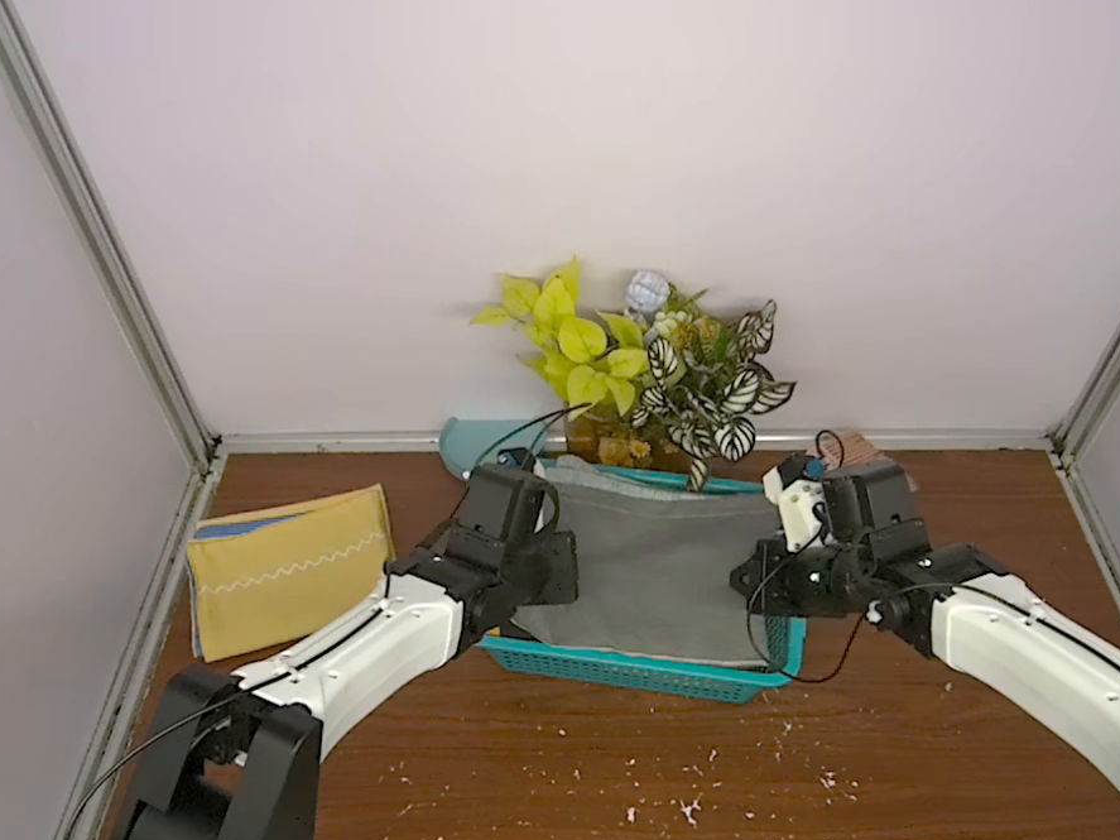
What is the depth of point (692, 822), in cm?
90.1
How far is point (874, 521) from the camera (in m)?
0.698
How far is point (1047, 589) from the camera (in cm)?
108.7
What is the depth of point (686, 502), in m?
0.980
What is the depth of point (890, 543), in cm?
69.9
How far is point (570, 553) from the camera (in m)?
0.846
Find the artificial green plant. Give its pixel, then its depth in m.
(664, 380), 0.942 m
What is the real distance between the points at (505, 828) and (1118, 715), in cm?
58.2
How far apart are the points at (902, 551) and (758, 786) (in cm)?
33.1
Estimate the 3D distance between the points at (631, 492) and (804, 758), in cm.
33.2
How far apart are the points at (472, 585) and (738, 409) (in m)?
0.409
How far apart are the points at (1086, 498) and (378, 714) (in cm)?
105.0
